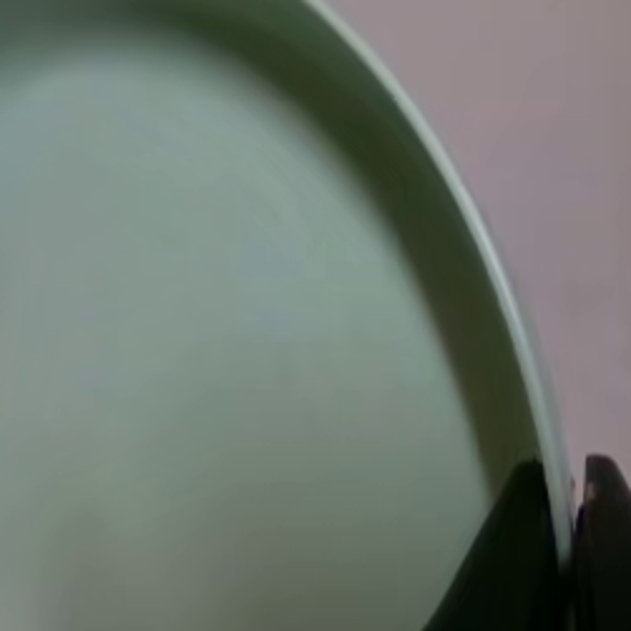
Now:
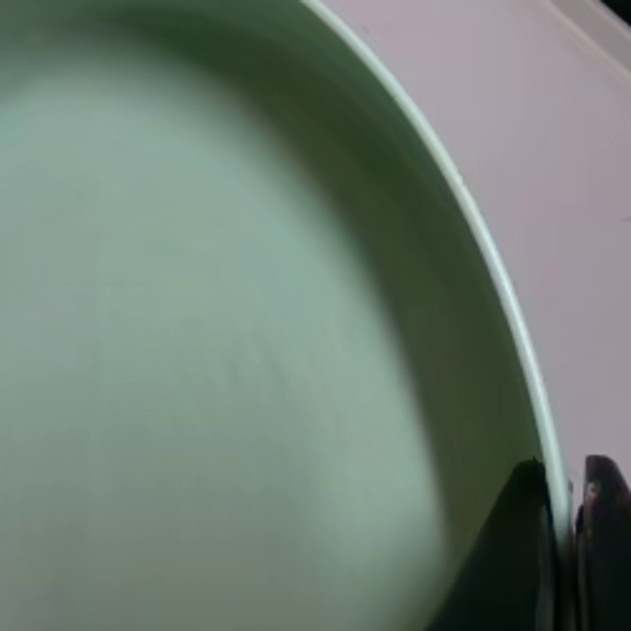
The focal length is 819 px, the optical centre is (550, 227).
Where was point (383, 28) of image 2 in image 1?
out of view
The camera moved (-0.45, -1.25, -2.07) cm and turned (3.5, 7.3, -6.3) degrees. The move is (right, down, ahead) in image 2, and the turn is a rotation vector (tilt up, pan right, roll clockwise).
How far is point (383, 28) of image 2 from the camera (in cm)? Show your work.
Match in image 1: out of view, so can't triangulate
Depth by eye ≈ 54.0 cm
